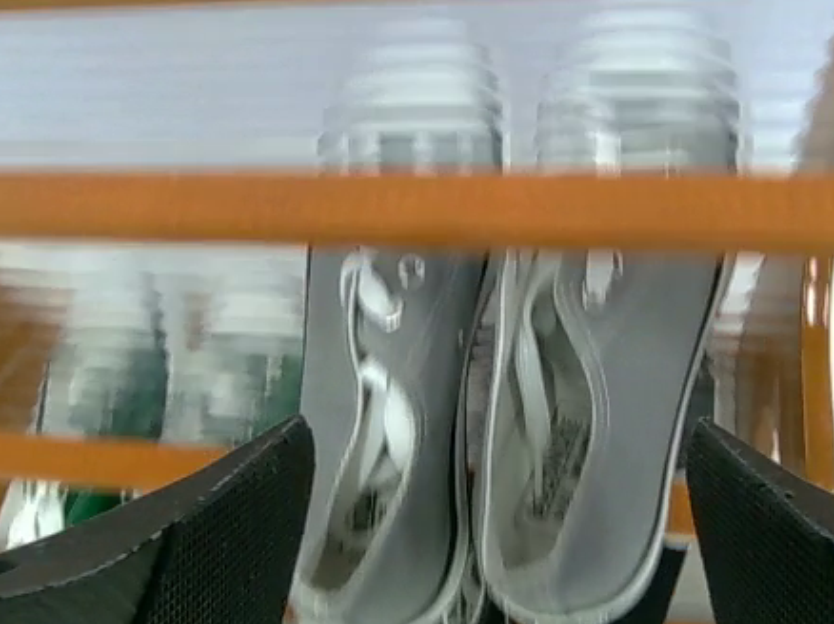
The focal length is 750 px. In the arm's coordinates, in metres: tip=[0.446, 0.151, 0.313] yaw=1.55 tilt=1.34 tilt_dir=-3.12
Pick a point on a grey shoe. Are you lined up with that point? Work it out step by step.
Grey shoe: pixel (604, 328)
Going straight down, the gripper lands at: (547, 535)
Error right in the image ≈ 0.020 m
Error up in the image ≈ 0.062 m
Image right, in the arm's axes = (cos(yaw), sin(yaw)) = (cos(1.55), sin(1.55)) = (0.021, 1.000)
Image up, in the arm's axes = (-sin(yaw), cos(yaw)) = (-1.000, 0.021)
Move = error right * image right + error up * image up = 0.020 * (0.021, 1.000) + 0.062 * (-1.000, 0.021) = (-0.062, 0.021) m
Target = tip + move = (0.446, 0.151) + (-0.062, 0.021) = (0.384, 0.172) m
Distance to move = sqrt((-0.062)^2 + 0.021^2) = 0.065 m
Lined up (within 0.02 m)? 0.065 >= 0.02, so no
